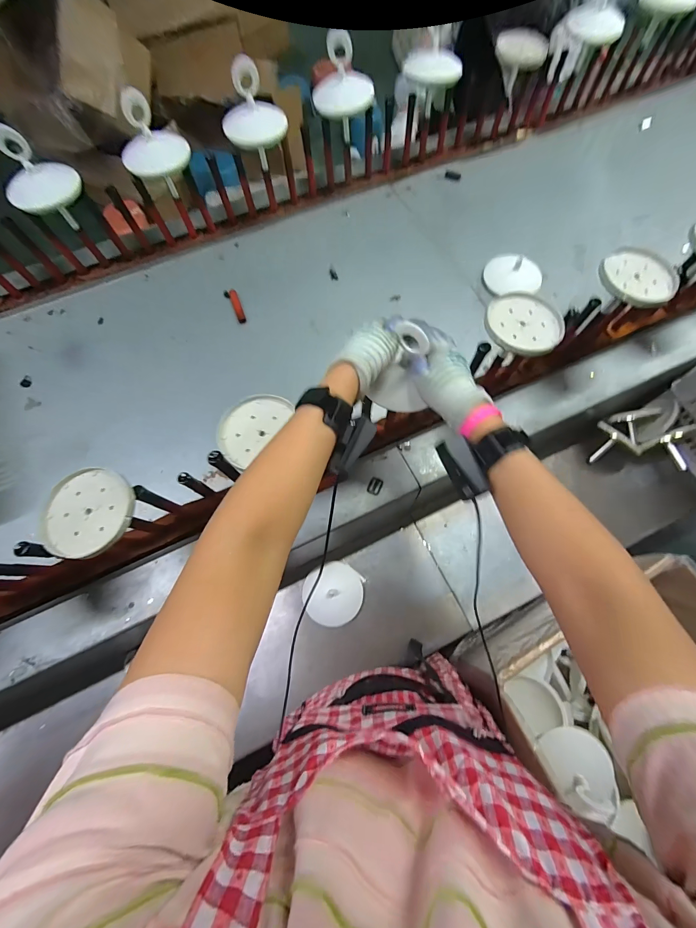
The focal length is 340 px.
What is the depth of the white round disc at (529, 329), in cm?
51.0
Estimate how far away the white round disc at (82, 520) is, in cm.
42.3
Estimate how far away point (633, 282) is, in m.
0.525
